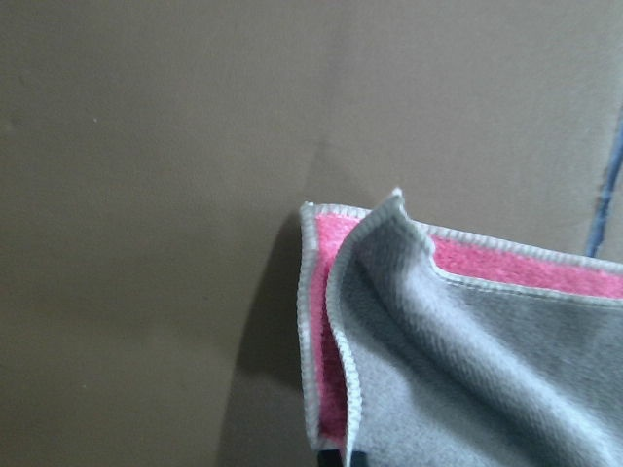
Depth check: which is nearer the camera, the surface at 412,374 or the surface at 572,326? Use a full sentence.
In the comparison between the surface at 412,374 and the surface at 572,326, the closer to the camera is the surface at 412,374.
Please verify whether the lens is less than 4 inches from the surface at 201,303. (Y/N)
N
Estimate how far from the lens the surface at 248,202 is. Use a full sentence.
As far as I can tell, the surface at 248,202 is 7.7 inches from the camera.
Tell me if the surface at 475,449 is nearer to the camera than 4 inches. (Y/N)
N
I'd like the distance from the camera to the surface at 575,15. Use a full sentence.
The image puts the surface at 575,15 at a depth of 8.4 inches.
